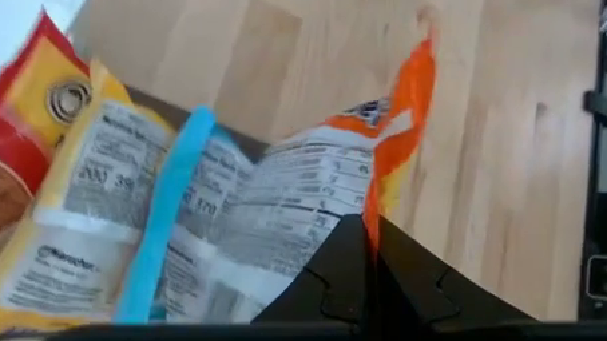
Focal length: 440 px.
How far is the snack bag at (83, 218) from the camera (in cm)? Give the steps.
Physical span ≈ 11.2 cm
Endpoints: (14, 332), (149, 111)
Span in pixels = √((149 - 14)² + (332 - 111)²) = 259 px
Depth = focal length · physical span / span in pixels = 440 · 11.2 / 259 = 19.0 cm
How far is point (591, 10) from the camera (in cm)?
54.7
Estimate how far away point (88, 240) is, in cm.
19.0
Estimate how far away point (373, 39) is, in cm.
40.1
